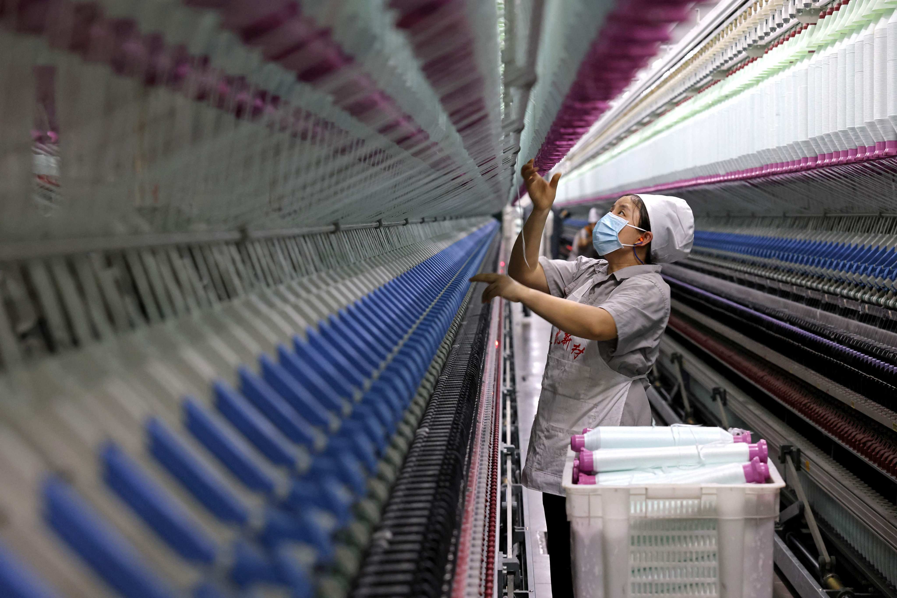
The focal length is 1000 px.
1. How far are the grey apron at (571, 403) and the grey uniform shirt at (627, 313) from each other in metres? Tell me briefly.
Straight line: 0.40 m.
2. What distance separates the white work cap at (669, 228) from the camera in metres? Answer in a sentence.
That's 2.94 m.
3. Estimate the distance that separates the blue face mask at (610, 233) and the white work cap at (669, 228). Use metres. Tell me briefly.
Close to 0.17 m.
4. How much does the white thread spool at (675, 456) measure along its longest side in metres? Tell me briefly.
Best guess, 0.44 m.
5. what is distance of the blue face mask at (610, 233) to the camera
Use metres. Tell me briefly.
Approximately 2.95 m.
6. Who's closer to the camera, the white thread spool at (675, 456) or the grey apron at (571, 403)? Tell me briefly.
The white thread spool, it seems.
